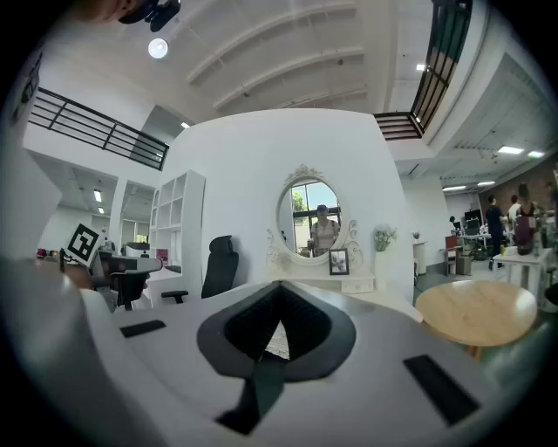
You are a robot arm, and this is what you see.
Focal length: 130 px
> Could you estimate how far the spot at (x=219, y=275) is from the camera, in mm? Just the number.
1007
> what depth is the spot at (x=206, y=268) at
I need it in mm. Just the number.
1330
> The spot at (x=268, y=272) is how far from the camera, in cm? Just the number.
94.8
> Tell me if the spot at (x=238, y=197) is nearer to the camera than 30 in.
No.
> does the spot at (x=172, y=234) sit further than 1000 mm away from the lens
Yes.
